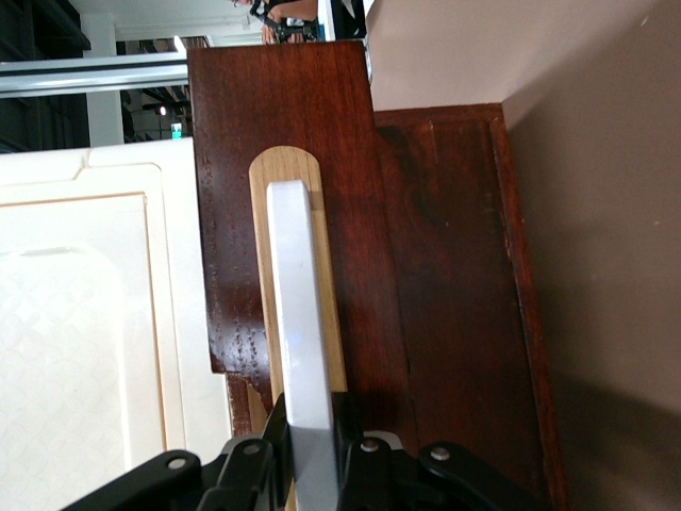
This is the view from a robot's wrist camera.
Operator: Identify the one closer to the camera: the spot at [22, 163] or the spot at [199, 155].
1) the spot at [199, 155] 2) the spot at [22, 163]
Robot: 1
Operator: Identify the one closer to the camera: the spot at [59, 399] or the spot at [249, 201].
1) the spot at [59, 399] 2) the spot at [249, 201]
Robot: 2
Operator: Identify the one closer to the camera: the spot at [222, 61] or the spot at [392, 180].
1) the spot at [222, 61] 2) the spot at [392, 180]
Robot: 1
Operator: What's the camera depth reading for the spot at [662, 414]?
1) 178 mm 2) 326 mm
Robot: 1
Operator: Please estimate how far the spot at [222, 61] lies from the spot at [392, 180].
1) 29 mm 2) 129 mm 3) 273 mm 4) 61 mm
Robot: 2
